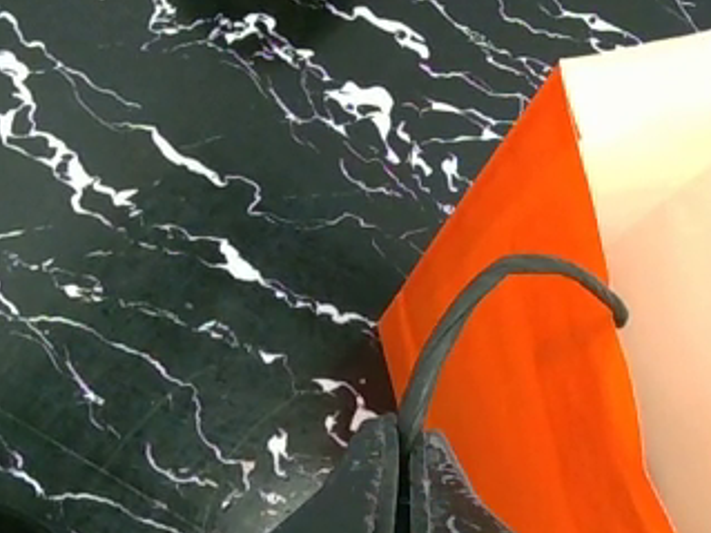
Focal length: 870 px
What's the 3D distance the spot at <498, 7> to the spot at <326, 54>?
About 0.119 m.
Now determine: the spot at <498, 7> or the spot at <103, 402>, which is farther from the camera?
The spot at <498, 7>.
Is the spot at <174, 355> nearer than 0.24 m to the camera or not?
No
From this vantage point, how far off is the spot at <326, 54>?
Roughly 0.527 m from the viewpoint.
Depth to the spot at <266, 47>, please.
It's roughly 0.522 m from the lens.
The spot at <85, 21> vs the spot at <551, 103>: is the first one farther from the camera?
Yes
